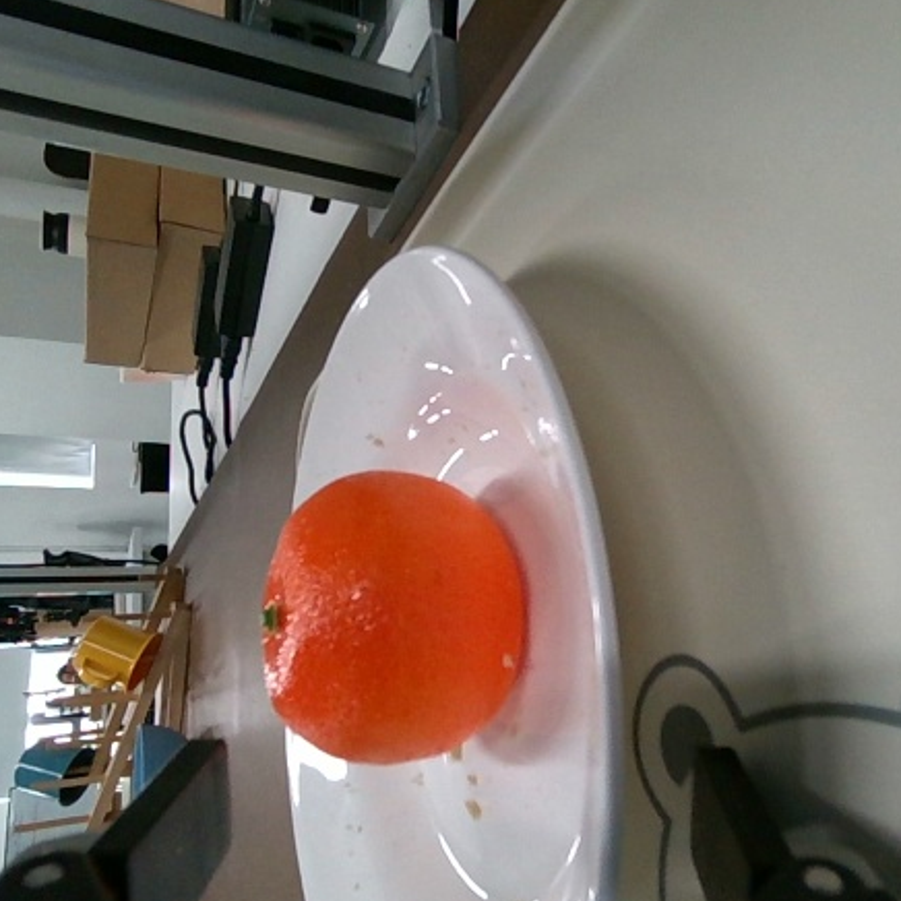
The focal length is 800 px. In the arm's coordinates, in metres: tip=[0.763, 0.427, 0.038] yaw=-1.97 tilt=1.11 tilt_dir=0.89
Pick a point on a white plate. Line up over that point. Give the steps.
White plate: pixel (478, 856)
Where the gripper would land: (613, 744)
Offset right in the picture ≈ -0.060 m
Offset up in the picture ≈ -0.040 m
Picture right, in the arm's axes = (cos(yaw), sin(yaw)) = (cos(-1.97), sin(-1.97)) = (-0.389, -0.921)
Picture up, in the arm's axes = (-sin(yaw), cos(yaw)) = (0.921, -0.389)
Move = offset right · picture right + offset up · picture up = -0.060 · (-0.389, -0.921) + (-0.040) · (0.921, -0.389) = (-0.014, 0.071) m
Goal = tip + move = (0.763, 0.427) + (-0.014, 0.071) = (0.749, 0.498) m
Length of the move = √((-0.014)² + 0.071²) = 0.072 m
Lined up to begin with (within 0.02 m)? 0.072 ≥ 0.02, so no
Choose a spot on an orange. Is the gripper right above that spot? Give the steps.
Orange: pixel (395, 598)
Where the gripper would land: (613, 744)
Offset right in the picture ≈ -0.017 m
Offset up in the picture ≈ 0.034 m
Picture right, in the arm's axes = (cos(yaw), sin(yaw)) = (cos(-1.97), sin(-1.97)) = (-0.389, -0.921)
Picture up, in the arm's axes = (-sin(yaw), cos(yaw)) = (0.921, -0.389)
Move = offset right · picture right + offset up · picture up = -0.017 · (-0.389, -0.921) + 0.034 · (0.921, -0.389) = (0.038, 0.002) m
Goal = tip + move = (0.763, 0.427) + (0.038, 0.002) = (0.801, 0.429) m
Length of the move = √(0.038² + 0.002²) = 0.038 m
Lined up (within 0.02 m)? 0.038 ≥ 0.02, so no
